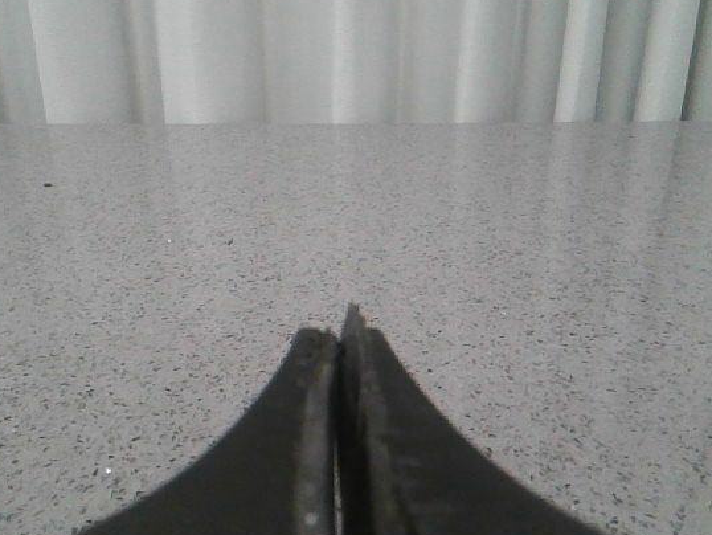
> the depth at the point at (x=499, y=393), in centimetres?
26.0
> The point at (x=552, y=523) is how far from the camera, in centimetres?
6.6
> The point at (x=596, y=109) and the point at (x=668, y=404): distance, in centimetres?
51.2
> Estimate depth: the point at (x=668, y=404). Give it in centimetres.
25.6
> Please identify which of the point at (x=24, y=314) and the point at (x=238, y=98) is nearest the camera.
point at (x=24, y=314)
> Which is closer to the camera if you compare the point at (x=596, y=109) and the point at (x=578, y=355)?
point at (x=578, y=355)
